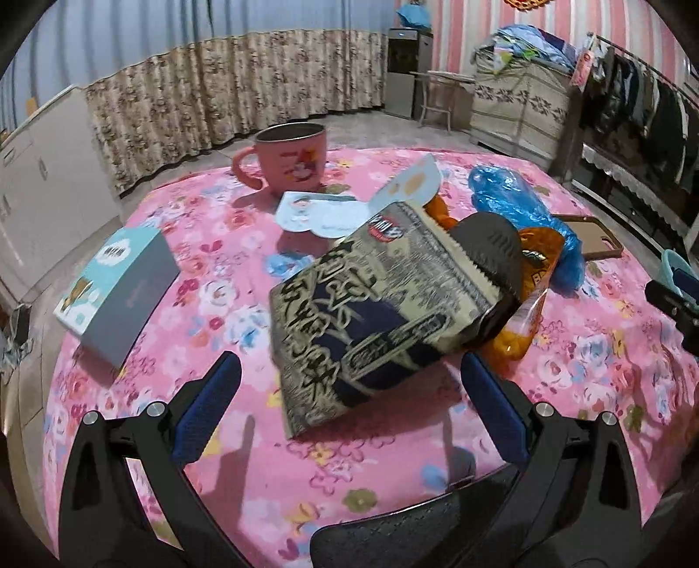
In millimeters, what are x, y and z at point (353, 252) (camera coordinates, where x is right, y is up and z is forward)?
(2, 14, 143)

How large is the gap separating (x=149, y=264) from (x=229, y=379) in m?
0.138

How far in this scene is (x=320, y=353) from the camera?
12.4cm

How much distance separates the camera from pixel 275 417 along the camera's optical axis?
127 millimetres

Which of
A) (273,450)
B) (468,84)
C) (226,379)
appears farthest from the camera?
(468,84)

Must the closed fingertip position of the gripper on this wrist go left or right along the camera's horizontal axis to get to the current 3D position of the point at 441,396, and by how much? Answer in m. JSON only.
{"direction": "right", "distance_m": 0.051}

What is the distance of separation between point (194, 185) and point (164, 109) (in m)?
1.847

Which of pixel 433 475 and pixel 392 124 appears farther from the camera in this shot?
pixel 392 124

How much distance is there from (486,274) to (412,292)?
40 millimetres

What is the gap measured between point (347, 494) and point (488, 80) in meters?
2.364

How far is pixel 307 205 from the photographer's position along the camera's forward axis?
0.735 feet

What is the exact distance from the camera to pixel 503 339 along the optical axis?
4.16 inches

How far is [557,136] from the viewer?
1318mm

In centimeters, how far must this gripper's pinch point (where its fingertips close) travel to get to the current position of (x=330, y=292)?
3.0

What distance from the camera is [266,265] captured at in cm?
20.8

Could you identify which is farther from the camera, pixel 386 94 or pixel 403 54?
pixel 386 94

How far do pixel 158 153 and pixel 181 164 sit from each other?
22.8cm

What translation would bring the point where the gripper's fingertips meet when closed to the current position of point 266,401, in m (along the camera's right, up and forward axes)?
(-0.046, -0.034, 0.003)

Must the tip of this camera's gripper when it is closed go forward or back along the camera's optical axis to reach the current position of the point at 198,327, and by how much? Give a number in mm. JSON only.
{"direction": "forward", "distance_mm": 37}

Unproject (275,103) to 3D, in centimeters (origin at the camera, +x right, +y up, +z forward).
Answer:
(-64.7, 152.2, 194.3)

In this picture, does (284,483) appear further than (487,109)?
No

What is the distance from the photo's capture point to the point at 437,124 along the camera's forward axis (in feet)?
7.279

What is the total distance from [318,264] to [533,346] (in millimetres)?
155

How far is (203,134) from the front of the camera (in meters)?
1.656

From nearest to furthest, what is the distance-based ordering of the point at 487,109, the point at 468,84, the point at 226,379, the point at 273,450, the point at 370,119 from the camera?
the point at 226,379, the point at 273,450, the point at 487,109, the point at 468,84, the point at 370,119

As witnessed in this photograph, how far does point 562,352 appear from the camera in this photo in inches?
5.60

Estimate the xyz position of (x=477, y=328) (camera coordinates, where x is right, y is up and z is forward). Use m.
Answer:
(0.054, -0.021, 0.103)
